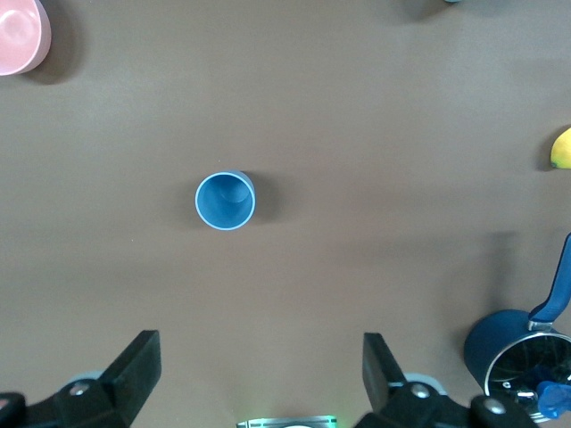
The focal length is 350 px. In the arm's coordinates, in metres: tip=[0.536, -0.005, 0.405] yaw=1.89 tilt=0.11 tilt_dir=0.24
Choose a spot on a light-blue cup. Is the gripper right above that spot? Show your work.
Light-blue cup: pixel (225, 200)
Going straight down, the gripper lands at: (280, 195)
Error right in the image ≈ -0.089 m
Error up in the image ≈ -0.005 m
Image right, in the arm's axes = (cos(yaw), sin(yaw)) = (cos(1.89), sin(1.89)) = (-0.314, 0.949)
Image up, in the arm's axes = (-sin(yaw), cos(yaw)) = (-0.949, -0.314)
Move = error right × image right + error up × image up = -0.089 × (-0.314, 0.949) + (-0.005) × (-0.949, -0.314) = (0.033, -0.083) m
Goal = tip + move = (0.536, -0.005) + (0.033, -0.083) = (0.569, -0.088) m
Length of the move = √(0.033² + (-0.083)²) = 0.089 m
Lined up (within 0.02 m)? 0.089 ≥ 0.02, so no
